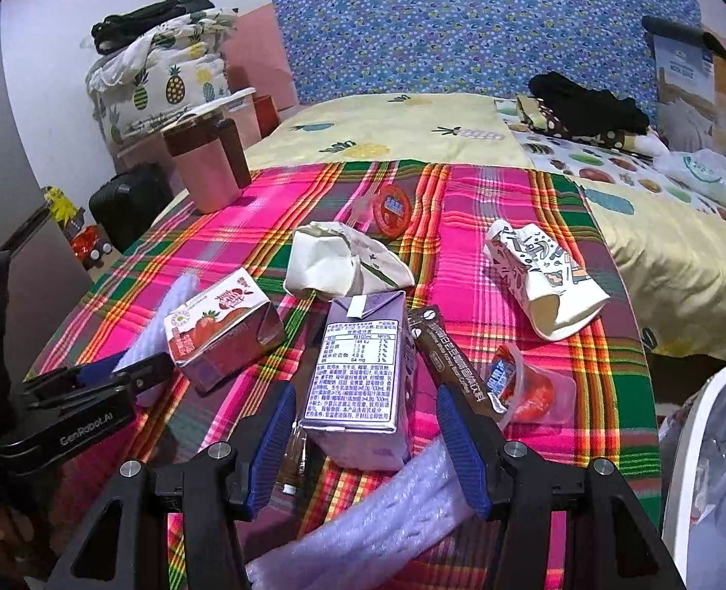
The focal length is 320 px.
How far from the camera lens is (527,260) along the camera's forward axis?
0.534 ft

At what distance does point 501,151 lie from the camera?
607mm

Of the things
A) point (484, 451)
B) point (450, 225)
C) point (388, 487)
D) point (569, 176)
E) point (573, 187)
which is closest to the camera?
point (484, 451)

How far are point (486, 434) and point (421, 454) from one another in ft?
0.12

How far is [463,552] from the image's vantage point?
0.10 metres

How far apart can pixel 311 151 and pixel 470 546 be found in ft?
2.66

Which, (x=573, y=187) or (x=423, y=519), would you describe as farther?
(x=573, y=187)

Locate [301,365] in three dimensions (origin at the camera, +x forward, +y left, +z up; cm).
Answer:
(18.0, 3.6, -4.1)

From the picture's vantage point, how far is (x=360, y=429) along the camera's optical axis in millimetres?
101

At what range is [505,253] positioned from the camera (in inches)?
7.31

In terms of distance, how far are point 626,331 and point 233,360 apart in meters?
0.26

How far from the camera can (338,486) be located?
0.13m

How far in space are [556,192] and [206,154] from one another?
41.1cm

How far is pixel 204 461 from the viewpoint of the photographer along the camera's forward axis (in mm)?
67

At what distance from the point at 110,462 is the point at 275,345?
15.2 centimetres

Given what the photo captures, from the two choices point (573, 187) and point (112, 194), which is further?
point (112, 194)

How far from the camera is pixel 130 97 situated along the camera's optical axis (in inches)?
25.85

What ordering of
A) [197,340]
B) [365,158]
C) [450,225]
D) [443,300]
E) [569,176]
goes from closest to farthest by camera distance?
[197,340] < [443,300] < [450,225] < [569,176] < [365,158]

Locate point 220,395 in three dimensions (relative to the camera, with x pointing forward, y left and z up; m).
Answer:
(0.177, 0.089, -0.062)

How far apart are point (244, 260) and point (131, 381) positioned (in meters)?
0.17

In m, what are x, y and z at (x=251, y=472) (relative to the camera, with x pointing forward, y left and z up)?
(0.068, 0.029, -0.045)

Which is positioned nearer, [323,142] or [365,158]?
[365,158]

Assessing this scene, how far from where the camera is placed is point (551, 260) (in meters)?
0.19
